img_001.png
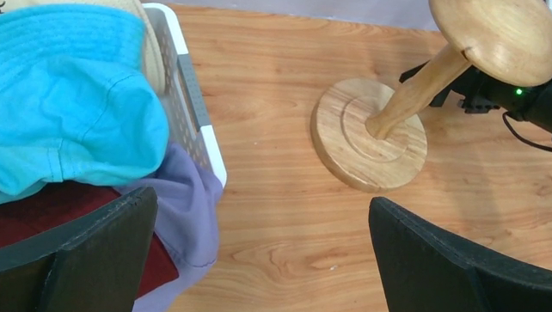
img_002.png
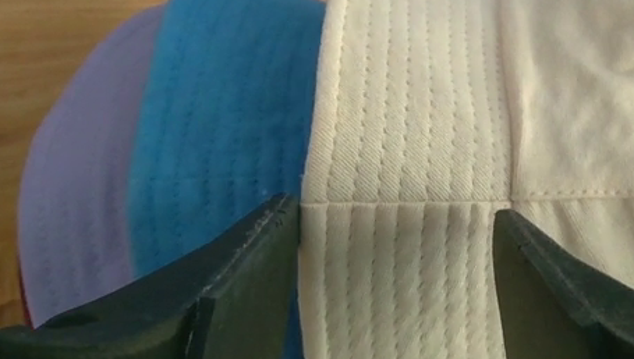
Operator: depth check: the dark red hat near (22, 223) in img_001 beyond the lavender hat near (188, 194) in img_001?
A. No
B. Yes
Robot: A. No
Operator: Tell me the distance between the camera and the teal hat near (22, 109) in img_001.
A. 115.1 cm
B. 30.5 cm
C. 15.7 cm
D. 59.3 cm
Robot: B. 30.5 cm
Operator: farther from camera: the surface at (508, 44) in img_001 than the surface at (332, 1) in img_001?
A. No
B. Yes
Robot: A. No
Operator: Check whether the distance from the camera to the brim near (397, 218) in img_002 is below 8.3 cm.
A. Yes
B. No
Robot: B. No
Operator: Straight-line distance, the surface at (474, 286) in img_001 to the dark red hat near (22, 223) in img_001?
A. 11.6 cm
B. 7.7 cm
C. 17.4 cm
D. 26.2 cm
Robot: D. 26.2 cm
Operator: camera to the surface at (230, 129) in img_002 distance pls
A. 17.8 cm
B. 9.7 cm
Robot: A. 17.8 cm
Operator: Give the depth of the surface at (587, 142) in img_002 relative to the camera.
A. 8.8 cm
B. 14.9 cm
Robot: B. 14.9 cm
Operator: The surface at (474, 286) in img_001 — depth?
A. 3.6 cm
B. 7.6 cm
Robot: B. 7.6 cm
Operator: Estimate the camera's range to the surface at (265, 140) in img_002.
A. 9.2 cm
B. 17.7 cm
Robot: B. 17.7 cm
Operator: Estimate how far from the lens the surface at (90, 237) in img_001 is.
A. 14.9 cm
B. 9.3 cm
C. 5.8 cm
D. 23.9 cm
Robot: B. 9.3 cm
